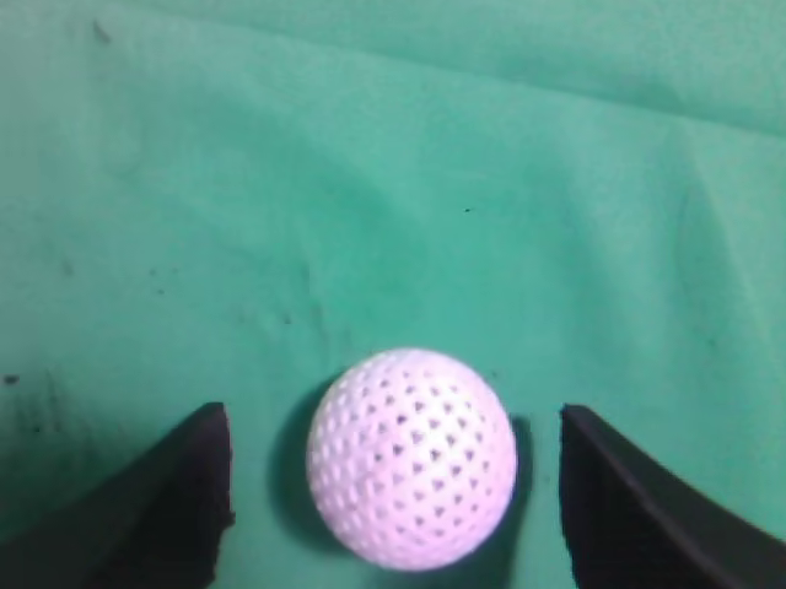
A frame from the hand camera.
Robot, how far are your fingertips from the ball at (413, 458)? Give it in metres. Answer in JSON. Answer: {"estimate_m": 0.018}
